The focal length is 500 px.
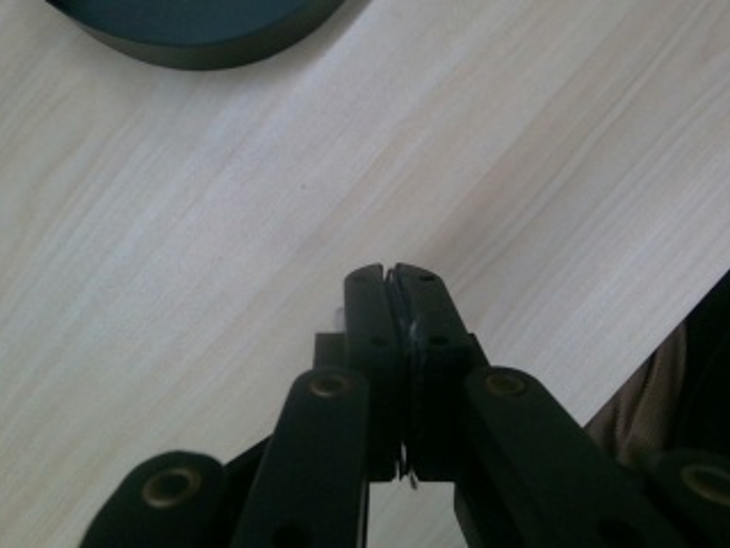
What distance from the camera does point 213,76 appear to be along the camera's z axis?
195 mm

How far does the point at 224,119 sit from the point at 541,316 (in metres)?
0.157

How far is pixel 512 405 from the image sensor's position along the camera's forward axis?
0.069 metres

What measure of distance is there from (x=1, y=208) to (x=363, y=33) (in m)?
0.164

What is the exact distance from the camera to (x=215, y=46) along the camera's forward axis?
0.170 m

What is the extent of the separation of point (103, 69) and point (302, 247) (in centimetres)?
10.5

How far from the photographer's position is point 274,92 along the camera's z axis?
199 millimetres

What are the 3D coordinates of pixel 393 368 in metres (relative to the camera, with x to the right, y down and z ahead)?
(0.005, 0.016, 0.082)

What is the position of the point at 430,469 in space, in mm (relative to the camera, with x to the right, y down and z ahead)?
(11, 33, 83)

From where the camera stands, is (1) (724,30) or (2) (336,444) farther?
(1) (724,30)

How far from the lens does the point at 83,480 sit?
0.212m

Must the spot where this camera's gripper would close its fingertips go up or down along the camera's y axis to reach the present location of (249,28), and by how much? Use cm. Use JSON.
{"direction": "up", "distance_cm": 9.1}

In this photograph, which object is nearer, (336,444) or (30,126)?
(336,444)

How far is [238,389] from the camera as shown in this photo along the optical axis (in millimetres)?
212

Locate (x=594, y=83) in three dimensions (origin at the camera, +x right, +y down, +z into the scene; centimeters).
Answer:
(9.5, -7.9, 21.0)

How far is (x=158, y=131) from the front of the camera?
19.6cm

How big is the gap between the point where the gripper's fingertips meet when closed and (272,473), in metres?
0.062

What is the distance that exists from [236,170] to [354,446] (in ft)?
0.533

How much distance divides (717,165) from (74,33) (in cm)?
27.2

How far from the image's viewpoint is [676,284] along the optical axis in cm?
22.2

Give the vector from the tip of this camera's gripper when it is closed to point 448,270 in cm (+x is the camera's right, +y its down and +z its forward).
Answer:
(3.1, -0.9, 9.9)

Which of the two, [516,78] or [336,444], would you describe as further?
[516,78]

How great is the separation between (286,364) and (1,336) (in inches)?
4.78

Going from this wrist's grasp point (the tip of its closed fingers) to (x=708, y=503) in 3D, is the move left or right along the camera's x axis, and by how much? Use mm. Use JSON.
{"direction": "right", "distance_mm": 32}

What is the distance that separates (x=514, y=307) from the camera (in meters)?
0.217

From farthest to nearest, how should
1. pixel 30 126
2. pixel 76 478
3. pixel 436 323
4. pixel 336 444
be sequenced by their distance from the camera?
pixel 76 478 → pixel 30 126 → pixel 436 323 → pixel 336 444

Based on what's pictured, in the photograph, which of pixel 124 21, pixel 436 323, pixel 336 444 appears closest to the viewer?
pixel 336 444
